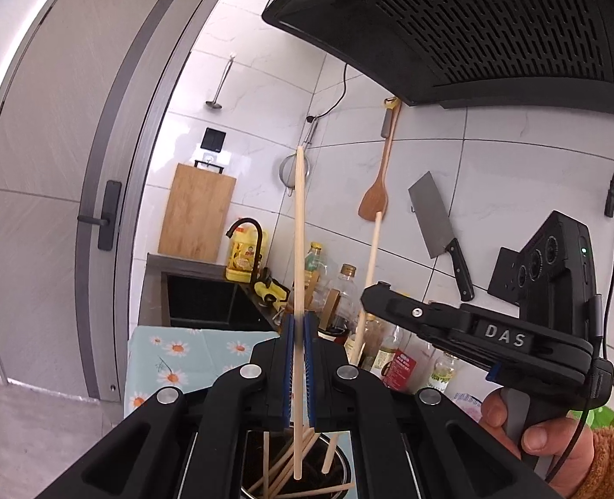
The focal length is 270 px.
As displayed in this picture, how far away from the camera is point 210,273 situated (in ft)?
3.462

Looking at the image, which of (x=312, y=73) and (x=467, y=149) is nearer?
(x=467, y=149)

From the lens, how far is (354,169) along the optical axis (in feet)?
2.608

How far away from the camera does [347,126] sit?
863mm

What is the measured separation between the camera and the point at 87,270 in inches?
32.80

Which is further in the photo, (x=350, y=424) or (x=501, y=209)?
(x=501, y=209)

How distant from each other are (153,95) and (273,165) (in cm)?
61.1

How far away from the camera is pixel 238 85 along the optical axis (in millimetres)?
941

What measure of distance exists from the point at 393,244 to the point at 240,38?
1.070 metres

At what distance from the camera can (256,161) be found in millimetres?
1079

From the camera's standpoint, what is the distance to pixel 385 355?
0.509 m

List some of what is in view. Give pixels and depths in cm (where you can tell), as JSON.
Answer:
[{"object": "range hood", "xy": [472, 30]}, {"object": "wooden chopstick", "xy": [298, 232]}, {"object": "cleaver", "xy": [438, 228], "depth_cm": 51.5}, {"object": "cutting board", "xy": [196, 211], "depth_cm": 98.9}]

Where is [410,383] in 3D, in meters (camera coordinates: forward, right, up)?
(0.474, 0.215, -0.276)

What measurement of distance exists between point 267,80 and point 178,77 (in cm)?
38.5

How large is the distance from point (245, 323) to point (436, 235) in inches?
29.08

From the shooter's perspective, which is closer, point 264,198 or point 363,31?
point 363,31

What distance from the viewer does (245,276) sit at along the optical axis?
1086mm

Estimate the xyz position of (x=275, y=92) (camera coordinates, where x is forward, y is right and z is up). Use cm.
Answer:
(102.5, -13.7, 69.4)
